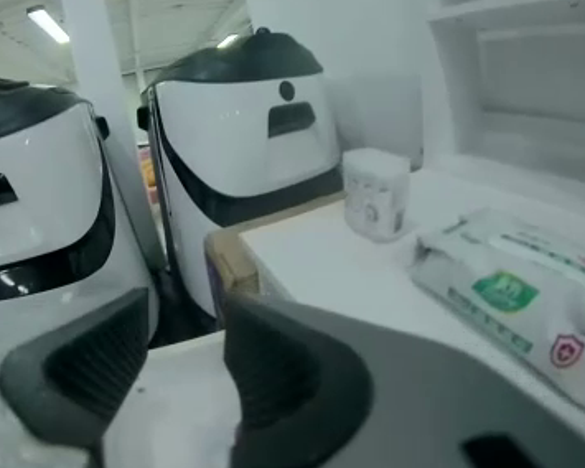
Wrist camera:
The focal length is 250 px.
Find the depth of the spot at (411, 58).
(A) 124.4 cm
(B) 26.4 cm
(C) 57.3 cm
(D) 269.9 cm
C
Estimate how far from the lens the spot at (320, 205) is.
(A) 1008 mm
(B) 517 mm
B
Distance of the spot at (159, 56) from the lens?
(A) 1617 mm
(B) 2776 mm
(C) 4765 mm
B
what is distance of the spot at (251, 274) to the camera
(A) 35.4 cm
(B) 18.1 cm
A
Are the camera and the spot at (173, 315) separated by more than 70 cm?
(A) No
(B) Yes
B
